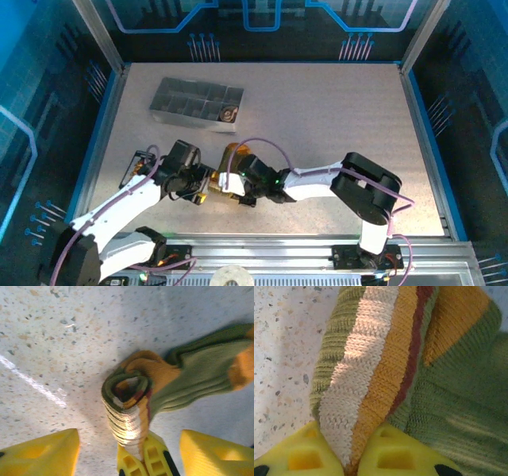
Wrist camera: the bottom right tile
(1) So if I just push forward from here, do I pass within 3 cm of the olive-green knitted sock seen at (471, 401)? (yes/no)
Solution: No.
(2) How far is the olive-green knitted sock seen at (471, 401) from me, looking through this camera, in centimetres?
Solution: Depth: 11.6 cm.
